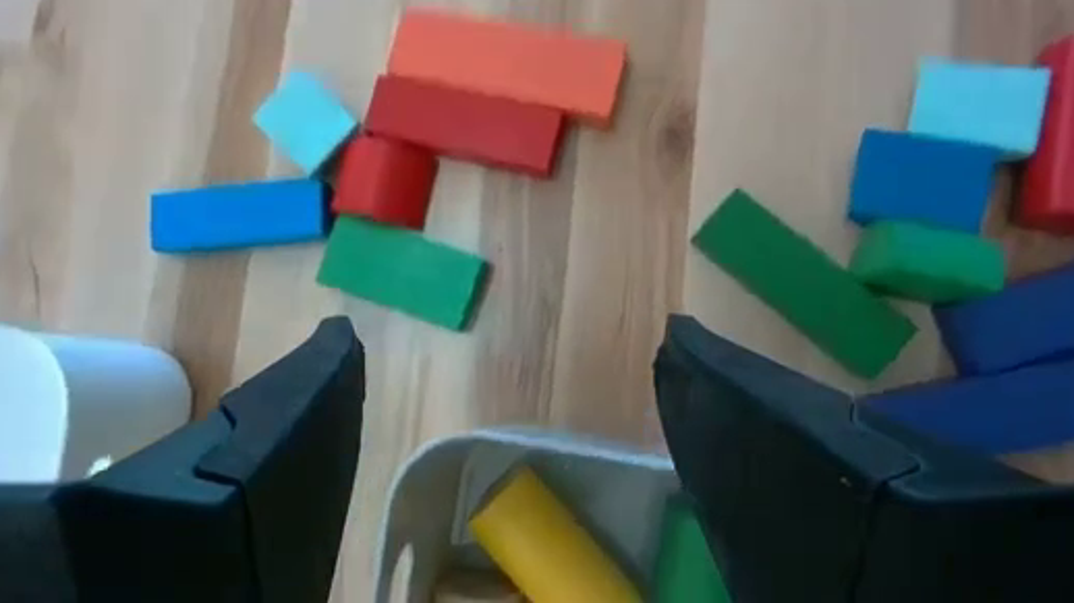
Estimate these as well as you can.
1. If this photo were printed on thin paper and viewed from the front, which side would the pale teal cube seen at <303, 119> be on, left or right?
left
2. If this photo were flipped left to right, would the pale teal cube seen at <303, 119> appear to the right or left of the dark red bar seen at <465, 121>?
right
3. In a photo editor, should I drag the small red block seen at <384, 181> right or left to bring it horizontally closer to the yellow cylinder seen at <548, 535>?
right
